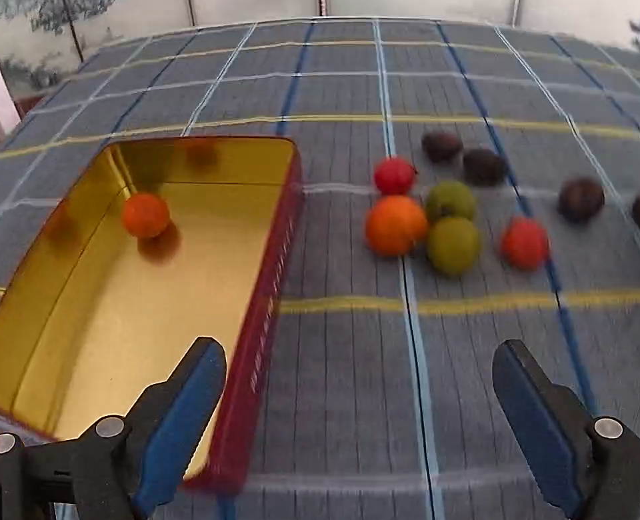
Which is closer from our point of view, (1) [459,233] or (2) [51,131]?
(1) [459,233]

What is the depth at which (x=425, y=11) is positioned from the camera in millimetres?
863

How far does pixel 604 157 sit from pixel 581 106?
0.110m

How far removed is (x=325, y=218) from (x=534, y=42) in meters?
0.531

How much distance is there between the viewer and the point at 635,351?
208 mm

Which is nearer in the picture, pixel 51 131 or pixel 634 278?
pixel 634 278

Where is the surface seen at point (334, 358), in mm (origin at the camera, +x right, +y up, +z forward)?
(8, -57, 234)

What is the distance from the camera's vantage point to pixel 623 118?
1.262 feet

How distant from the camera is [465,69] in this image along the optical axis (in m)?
0.463

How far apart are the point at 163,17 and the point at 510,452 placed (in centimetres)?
141.7

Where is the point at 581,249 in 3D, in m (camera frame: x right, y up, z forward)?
(0.198, 0.006, 0.267)

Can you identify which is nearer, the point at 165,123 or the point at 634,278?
the point at 634,278

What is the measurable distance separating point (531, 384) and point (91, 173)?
33.6cm

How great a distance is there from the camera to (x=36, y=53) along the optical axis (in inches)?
46.51

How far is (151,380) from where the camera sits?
0.231 meters

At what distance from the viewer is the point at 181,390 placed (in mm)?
89

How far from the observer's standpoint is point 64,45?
116.4cm

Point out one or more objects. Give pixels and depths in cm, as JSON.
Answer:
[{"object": "gold-lined red tin", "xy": [261, 314], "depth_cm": 21.8}, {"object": "plaid tablecloth", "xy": [355, 381], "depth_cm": 22.4}]
